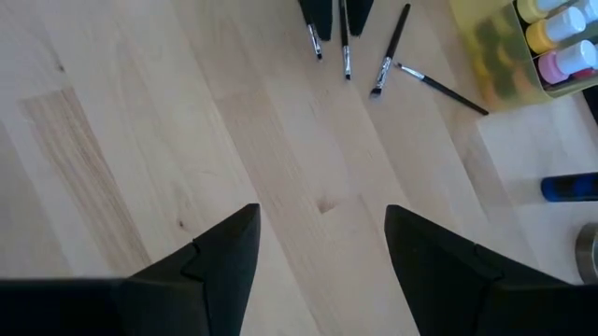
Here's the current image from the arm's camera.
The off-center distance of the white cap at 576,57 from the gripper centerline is 26.0cm right.
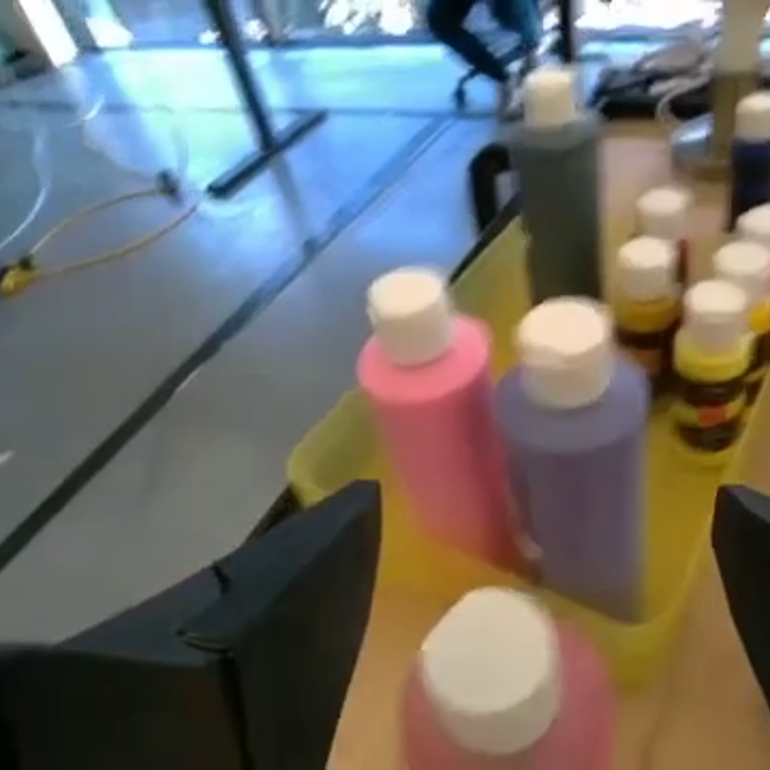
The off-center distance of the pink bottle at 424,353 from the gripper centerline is 3.0cm left.
